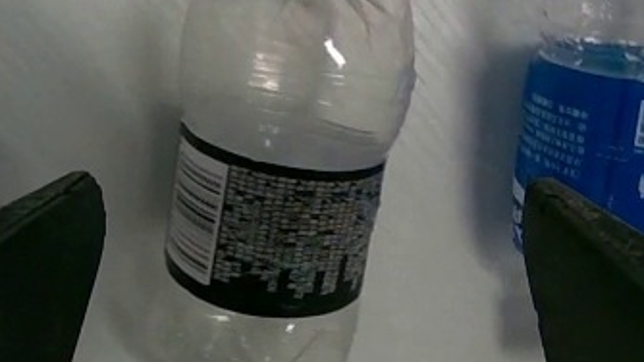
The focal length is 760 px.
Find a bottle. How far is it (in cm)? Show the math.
Position in the image: (297, 66)
Opposite edges: (169, 223), (369, 239)
Apparent size = sqrt((369 - 169)^2 + (239 - 223)^2) = 201 px
Actual size ≈ 5.2 cm
Depth = focal length * actual size / apparent size = 760 * 5.2 / 201 = 19.7 cm
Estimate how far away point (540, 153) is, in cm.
23.6
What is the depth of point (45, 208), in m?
0.122
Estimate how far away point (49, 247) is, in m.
0.123
